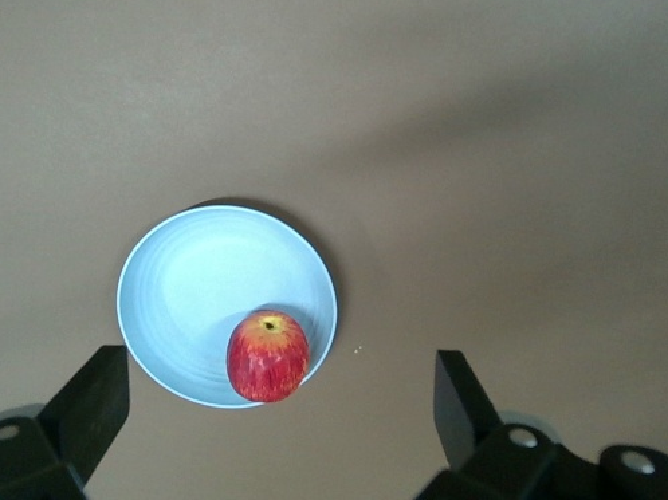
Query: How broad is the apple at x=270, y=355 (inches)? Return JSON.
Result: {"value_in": 2.8}
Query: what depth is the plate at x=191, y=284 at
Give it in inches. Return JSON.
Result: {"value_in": 19.0}
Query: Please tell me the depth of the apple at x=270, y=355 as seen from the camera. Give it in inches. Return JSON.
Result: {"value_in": 17.1}
